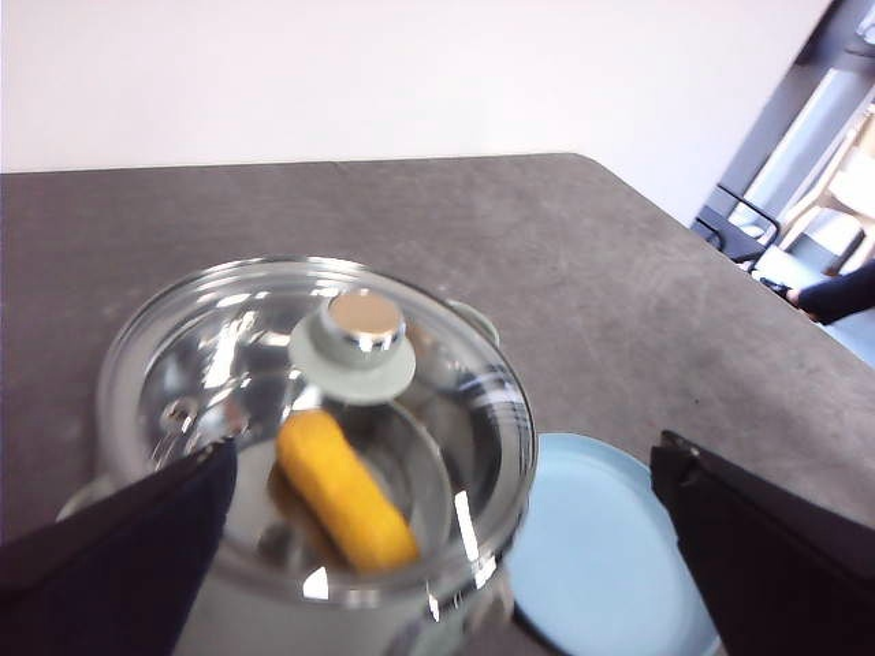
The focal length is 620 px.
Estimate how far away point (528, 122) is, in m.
1.047
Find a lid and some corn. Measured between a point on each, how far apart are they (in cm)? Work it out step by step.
Lid: pixel (250, 342), depth ≈ 40.5 cm
Corn: pixel (320, 463), depth ≈ 39.1 cm
Difference across the image ≈ 9.0 cm
Depth difference = 40.5 − 39.1 = 1.4 cm
Total distance = √(difference across the image² + depth difference²) = √(9.0² + 1.4²) = 9.1 cm
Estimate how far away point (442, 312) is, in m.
0.450
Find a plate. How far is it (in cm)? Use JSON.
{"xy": [603, 584], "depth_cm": 47.0}
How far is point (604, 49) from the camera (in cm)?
103.3
